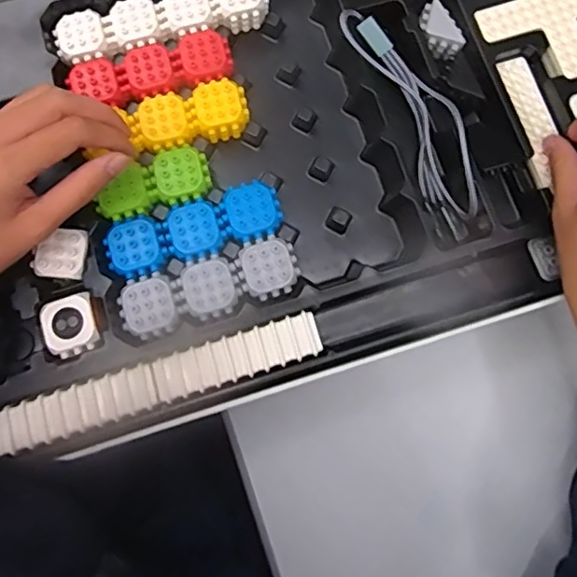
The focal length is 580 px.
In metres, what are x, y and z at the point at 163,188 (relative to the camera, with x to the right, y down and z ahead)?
(-0.079, -0.064, 0.358)

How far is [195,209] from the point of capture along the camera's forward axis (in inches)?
14.13

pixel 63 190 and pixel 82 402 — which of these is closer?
pixel 63 190

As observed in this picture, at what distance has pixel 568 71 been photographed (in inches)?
14.58

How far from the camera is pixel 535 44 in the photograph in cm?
36.9

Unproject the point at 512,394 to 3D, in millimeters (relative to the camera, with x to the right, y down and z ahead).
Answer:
(145, 64, 404)

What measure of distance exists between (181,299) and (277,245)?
6.8 centimetres

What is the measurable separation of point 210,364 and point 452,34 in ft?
0.874

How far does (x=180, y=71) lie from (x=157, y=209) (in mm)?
94

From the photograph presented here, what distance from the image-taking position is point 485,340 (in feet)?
1.331

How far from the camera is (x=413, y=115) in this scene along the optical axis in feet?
1.254

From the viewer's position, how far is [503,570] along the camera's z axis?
39.6cm

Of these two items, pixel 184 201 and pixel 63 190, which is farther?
pixel 184 201

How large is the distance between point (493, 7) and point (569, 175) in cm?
12.7

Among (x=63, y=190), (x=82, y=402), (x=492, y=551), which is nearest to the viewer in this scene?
(x=63, y=190)

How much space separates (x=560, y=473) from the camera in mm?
395

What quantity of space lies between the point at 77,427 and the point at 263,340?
116mm

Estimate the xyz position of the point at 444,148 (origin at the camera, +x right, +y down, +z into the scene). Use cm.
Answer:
(10.5, -9.5, 38.5)

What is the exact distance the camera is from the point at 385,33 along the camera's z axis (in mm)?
366

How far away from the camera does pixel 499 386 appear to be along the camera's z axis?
40.6cm

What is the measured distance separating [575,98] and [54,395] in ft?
1.217

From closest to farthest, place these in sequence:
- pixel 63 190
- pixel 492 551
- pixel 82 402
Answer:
1. pixel 63 190
2. pixel 82 402
3. pixel 492 551
